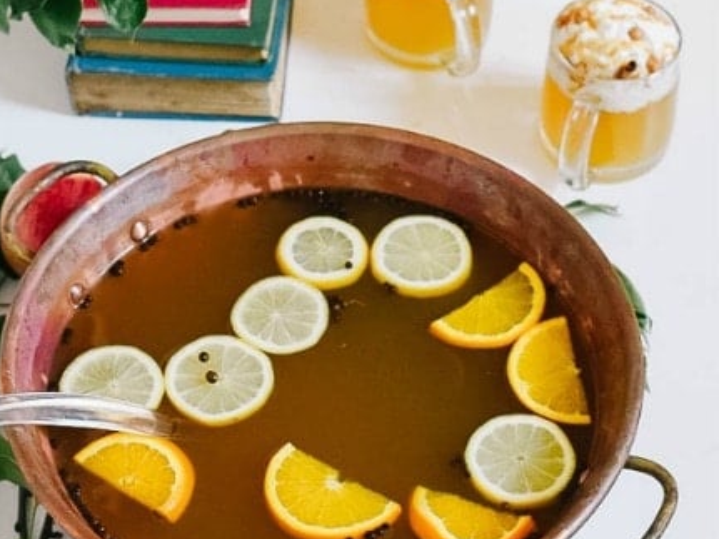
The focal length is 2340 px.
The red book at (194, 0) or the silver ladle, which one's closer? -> silver ladle
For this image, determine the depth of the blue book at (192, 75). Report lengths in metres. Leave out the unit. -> 1.58
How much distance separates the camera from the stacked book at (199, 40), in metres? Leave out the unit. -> 1.56
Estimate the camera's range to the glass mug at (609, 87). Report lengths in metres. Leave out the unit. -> 1.49
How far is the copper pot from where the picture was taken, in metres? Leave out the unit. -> 1.46
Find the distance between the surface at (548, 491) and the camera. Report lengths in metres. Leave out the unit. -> 1.36
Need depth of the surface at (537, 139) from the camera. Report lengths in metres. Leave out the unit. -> 1.59
